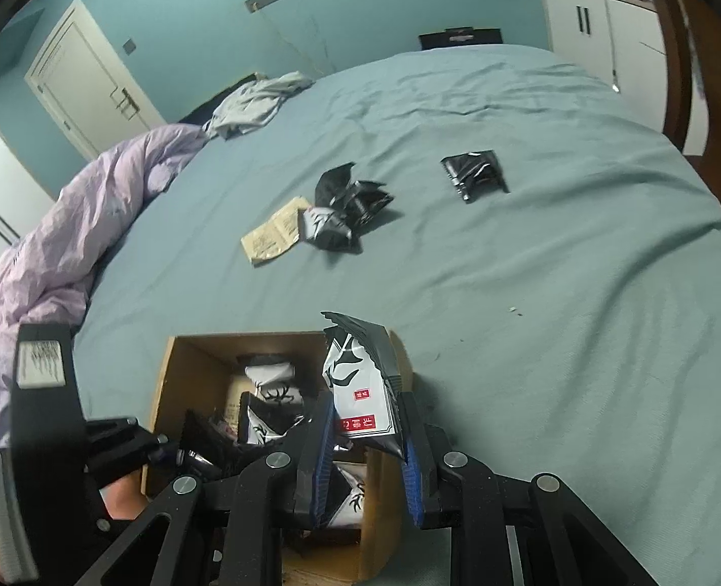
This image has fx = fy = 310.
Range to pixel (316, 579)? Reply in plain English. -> About 10.0 centimeters from the camera.
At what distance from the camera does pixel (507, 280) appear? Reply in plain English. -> 23.1 centimeters from the camera.
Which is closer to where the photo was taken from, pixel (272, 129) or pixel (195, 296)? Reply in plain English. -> Looks like pixel (195, 296).
